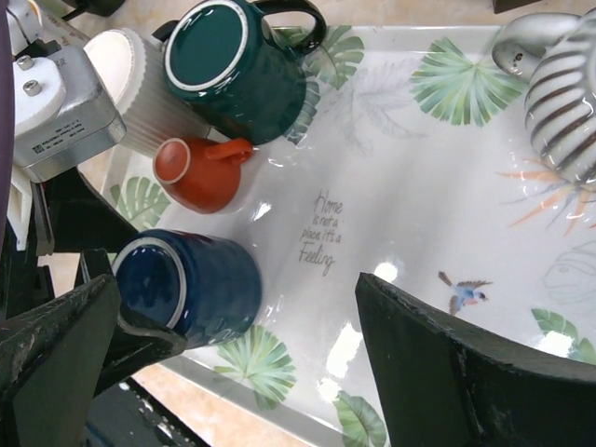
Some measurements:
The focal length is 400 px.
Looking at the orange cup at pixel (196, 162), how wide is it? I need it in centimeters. approximately 7.1 centimeters
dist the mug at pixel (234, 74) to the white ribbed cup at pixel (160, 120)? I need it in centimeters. approximately 8.8 centimeters
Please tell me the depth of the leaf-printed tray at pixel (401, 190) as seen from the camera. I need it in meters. approximately 0.288 meters
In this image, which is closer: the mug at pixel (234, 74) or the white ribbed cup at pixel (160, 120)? the mug
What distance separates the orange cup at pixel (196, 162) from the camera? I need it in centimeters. approximately 31.2 centimeters
